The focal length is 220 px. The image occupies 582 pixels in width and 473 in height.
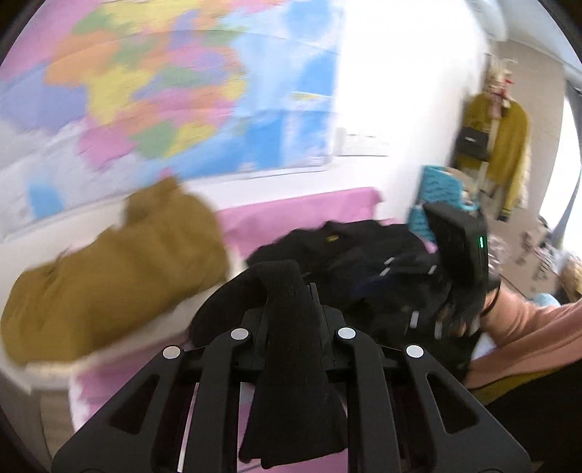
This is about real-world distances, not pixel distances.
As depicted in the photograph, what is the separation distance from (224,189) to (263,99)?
0.219 metres

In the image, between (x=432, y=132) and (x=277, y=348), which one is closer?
(x=277, y=348)

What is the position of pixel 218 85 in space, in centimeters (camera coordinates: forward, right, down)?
(34.3, -14.1, -29.6)

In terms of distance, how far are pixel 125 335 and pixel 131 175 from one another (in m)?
0.303

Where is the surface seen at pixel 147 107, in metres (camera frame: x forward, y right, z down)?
(0.294, -0.263, -0.239)

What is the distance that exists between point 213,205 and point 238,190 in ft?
0.222

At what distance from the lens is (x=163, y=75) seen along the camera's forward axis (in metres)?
0.276

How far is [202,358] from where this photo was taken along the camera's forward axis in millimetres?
70

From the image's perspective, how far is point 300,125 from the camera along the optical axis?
0.483 meters

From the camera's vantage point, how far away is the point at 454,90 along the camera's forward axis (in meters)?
0.708

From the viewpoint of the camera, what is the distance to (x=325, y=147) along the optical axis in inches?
21.84

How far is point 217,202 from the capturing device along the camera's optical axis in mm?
490

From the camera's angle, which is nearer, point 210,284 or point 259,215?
point 210,284

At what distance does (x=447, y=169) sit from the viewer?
0.878 metres

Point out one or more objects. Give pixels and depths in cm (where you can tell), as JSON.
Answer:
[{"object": "peach sleeve", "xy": [527, 335]}, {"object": "mustard-brown jacket", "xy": [120, 269]}, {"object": "coloured map", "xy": [164, 91], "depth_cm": 29.5}]

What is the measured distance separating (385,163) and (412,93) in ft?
0.992

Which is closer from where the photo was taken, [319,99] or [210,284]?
[210,284]

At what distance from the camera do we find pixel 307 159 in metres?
0.550
